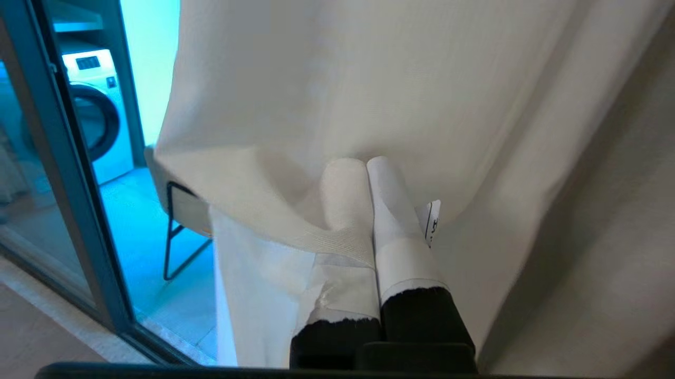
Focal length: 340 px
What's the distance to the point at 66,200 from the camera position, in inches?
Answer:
40.9 in
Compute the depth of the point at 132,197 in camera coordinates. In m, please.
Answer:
2.194 m
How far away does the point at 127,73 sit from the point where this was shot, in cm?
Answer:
211.5 cm
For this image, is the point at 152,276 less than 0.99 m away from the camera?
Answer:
No
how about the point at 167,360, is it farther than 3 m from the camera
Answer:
No
